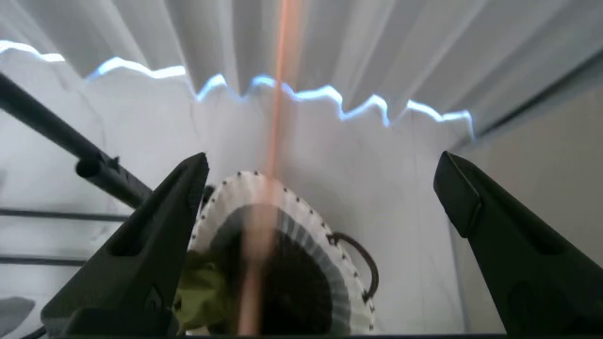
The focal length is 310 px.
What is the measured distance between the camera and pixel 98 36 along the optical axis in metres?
1.041

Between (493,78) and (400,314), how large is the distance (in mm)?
861

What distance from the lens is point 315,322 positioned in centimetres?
86.4

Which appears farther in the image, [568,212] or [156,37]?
[156,37]

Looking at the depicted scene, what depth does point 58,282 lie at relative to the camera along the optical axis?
2.999ft

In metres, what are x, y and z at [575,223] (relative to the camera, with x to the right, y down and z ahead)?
(0.676, 0.132, 0.733)

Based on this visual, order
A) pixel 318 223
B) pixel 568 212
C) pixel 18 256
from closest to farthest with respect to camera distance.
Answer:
pixel 318 223 < pixel 568 212 < pixel 18 256

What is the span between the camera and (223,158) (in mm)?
1110

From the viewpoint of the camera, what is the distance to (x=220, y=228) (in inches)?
27.89

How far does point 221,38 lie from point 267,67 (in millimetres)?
202

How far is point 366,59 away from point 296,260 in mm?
648

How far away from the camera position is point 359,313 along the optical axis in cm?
62.7

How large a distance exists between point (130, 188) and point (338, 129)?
0.910 meters

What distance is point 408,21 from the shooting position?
0.807 meters

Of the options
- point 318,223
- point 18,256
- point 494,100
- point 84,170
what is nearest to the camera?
point 84,170

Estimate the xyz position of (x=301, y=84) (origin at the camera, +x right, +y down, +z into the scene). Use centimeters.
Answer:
(0.6, -32.5, 115.7)

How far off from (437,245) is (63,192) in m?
1.309

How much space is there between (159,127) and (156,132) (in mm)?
21

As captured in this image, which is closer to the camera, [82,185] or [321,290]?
[321,290]

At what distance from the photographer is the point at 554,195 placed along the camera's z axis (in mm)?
790

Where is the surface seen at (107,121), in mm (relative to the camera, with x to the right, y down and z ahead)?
(-700, -179, 1101)

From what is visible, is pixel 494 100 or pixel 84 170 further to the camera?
pixel 494 100

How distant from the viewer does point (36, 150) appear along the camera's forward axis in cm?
103.6
